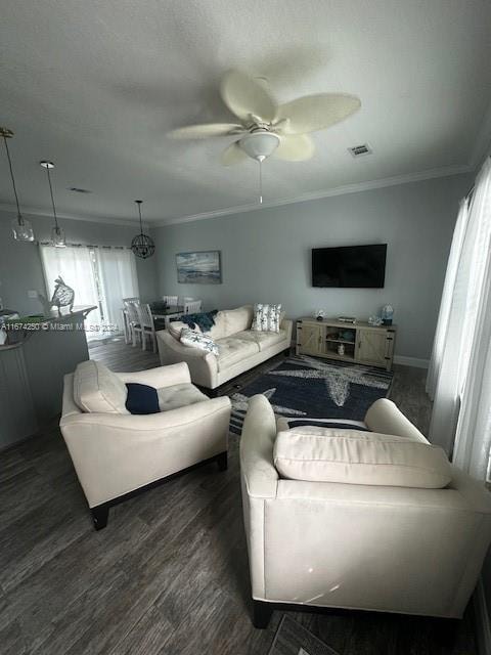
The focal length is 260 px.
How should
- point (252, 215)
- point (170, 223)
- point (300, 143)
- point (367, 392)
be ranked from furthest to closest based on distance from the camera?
point (170, 223) → point (252, 215) → point (367, 392) → point (300, 143)

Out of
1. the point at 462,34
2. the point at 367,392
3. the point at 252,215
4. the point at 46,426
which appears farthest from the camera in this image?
the point at 252,215

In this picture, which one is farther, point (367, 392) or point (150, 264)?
point (150, 264)

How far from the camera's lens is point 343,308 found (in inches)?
167

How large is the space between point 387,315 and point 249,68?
3.32 metres

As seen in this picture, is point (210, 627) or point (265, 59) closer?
point (210, 627)

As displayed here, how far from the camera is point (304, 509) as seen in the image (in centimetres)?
89

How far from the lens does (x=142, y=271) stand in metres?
6.57

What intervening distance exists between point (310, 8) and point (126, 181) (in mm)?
2948

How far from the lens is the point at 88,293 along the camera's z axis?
555 cm

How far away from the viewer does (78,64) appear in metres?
1.47

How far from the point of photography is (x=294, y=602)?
3.44 feet

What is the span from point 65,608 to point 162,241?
6.50 m

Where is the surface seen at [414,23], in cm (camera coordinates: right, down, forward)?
(81, -146, 125)

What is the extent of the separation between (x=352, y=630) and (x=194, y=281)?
227 inches

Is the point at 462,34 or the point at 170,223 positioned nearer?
the point at 462,34

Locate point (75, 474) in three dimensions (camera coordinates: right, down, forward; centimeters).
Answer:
(-128, 110, 195)

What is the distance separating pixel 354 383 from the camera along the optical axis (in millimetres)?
3320

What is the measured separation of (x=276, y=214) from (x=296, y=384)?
3.02m

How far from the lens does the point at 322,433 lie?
0.98 m

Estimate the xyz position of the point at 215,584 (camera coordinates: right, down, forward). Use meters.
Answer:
(-0.14, 1.23, 1.25)

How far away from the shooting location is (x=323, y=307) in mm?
4410

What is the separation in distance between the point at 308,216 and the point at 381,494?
13.9 ft
